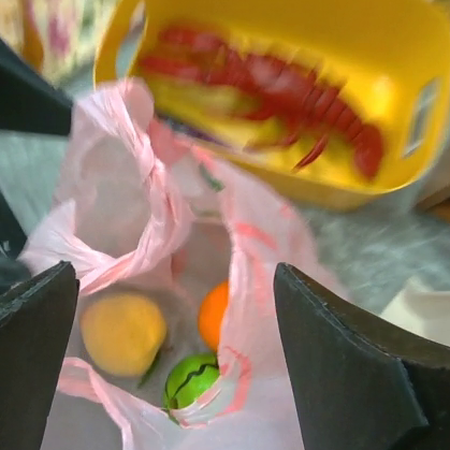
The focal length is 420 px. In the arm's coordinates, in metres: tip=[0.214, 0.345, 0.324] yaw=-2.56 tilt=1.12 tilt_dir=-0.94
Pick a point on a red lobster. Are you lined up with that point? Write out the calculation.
Red lobster: pixel (289, 91)
Where the gripper would land, going straight down: (212, 307)
Error right in the image: about 0.079 m
Error up in the image: about 0.208 m
Image right, in the arm's axes = (cos(yaw), sin(yaw)) = (cos(-2.56), sin(-2.56)) = (-0.836, -0.549)
Image up, in the arm's axes = (-sin(yaw), cos(yaw)) = (0.549, -0.836)
Move = error right * image right + error up * image up = 0.079 * (-0.836, -0.549) + 0.208 * (0.549, -0.836) = (0.048, -0.217) m
Target = tip + move = (0.214, 0.345) + (0.048, -0.217) = (0.262, 0.128) m
Length of the move = sqrt(0.048^2 + (-0.217)^2) = 0.222 m
Lined up (within 0.02 m)? 0.222 >= 0.02, so no
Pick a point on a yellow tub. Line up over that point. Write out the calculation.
Yellow tub: pixel (385, 40)
Where the gripper would land, going straight down: (212, 307)
Error right in the image: about 0.182 m
Error up in the image: about 0.272 m
Image right, in the arm's axes = (cos(yaw), sin(yaw)) = (cos(-2.56), sin(-2.56)) = (-0.836, -0.549)
Image up, in the arm's axes = (-sin(yaw), cos(yaw)) = (0.549, -0.836)
Move = error right * image right + error up * image up = 0.182 * (-0.836, -0.549) + 0.272 * (0.549, -0.836) = (-0.003, -0.327) m
Target = tip + move = (0.214, 0.345) + (-0.003, -0.327) = (0.211, 0.018) m
Length of the move = sqrt((-0.003)^2 + (-0.327)^2) = 0.327 m
Already lined up (within 0.02 m)? 0.327 >= 0.02, so no
